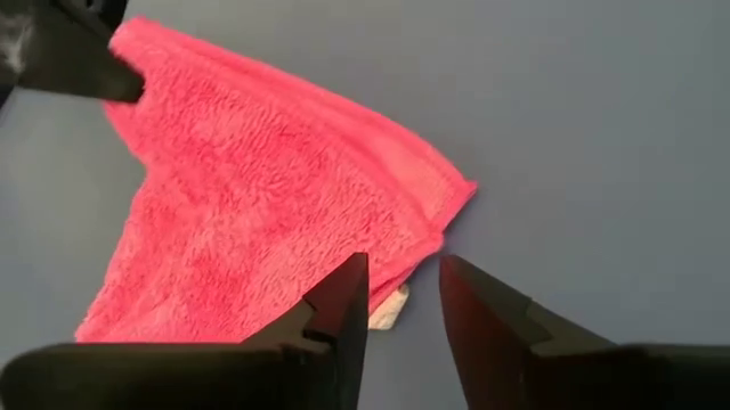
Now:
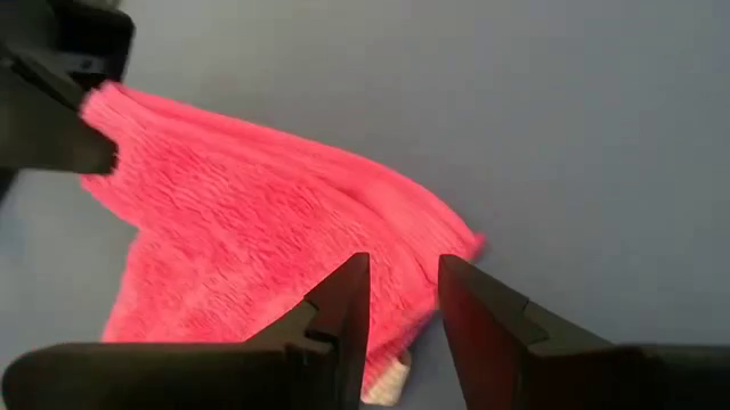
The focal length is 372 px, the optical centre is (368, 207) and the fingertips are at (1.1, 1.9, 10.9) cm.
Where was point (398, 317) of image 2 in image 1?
[398, 256]
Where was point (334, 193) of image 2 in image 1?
[338, 143]
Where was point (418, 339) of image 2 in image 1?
[416, 274]
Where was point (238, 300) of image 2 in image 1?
[243, 241]
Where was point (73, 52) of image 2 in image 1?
out of view
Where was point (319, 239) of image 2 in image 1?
[325, 188]
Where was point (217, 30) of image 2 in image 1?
out of view
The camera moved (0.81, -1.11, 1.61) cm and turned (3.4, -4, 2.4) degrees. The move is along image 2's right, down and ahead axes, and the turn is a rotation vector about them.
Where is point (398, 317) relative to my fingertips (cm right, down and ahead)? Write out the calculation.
In image 1: (398, 256)
Lens distortion: small
Corrected for the turn = (398, 256) rotated by (-3.4, 4, -2.4) degrees = (427, 277)
Disparity in y = 277 - 317 = -40 px
Pixels from centre = 277 - 207 = 70 px
Depth = (focal length × move down - pixels from centre × move ahead) / disparity = (372 × (-1.11) - 70 × 1.61) / (-40) = (-412.92 - 112.7) / (-40) = -525.62 / (-40) = 13.1 cm
Right of the camera = (x - centre x) × depth / focal length = (398 - 368) × 13.1 / 372 = 1.1 cm
Down from the camera = (y - centre y) × depth / focal length = (317 - 207) × 13.1 / 372 = 3.9 cm
From the fingertips = (right, down, depth) - fingertips = (1.1, 3.9, 13.1) - (1.1, 1.9, 10.9) = (0.0, 2.0, 2.2) cm
Would closing now pinch that exact spot? no
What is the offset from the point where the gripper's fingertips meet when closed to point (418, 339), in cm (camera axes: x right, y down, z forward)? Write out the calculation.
In image 1: (416, 274)
Lens distortion: small
Corrected for the turn = (416, 274) rotated by (-3.4, 4, -2.4) degrees = (447, 295)
Disparity in y = 295 - 339 = -44 px
Pixels from centre = 295 - 207 = 88 px
Depth = (focal length × move down - pixels from centre × move ahead) / disparity = (372 × (-1.11) - 88 × 1.61) / (-44) = (-412.92 - 141.68) / (-44) = -554.6 / (-44) = 12.6 cm
Right of the camera = (x - centre x) × depth / focal length = (418 - 368) × 12.6 / 372 = 1.7 cm
Down from the camera = (y - centre y) × depth / focal length = (339 - 207) × 12.6 / 372 = 4.5 cm
From the fingertips = (right, down, depth) - fingertips = (1.7, 4.5, 12.6) - (1.1, 1.9, 10.9) = (0.6, 2.6, 1.7) cm
Would closing now pinch that exact spot? no
